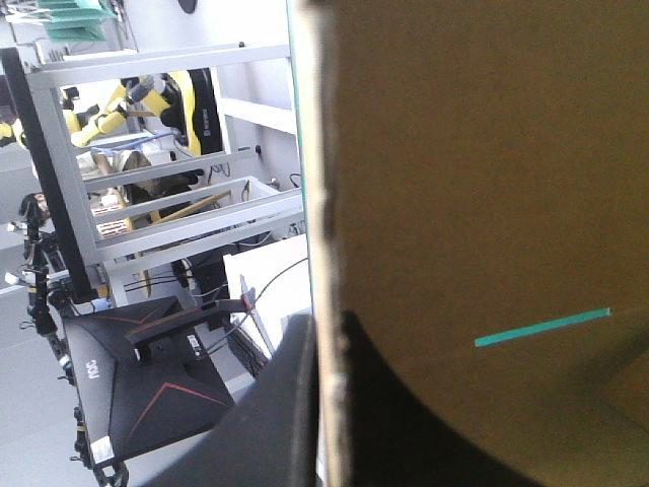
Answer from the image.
Is the point at 267,457 more remote from the camera than the point at 106,67? Return a boolean.
False

Judge whether the point at 424,421 lies more than 0.5 feet away from the camera. Return a boolean.
False

Tell me which of the point at 179,350 and the point at 226,451 sits nearer to the lens.
The point at 226,451.

Depth reading at the point at 137,423? Round it.
5 feet.

Depth to the point at 45,106, please. Round it.
6 feet.

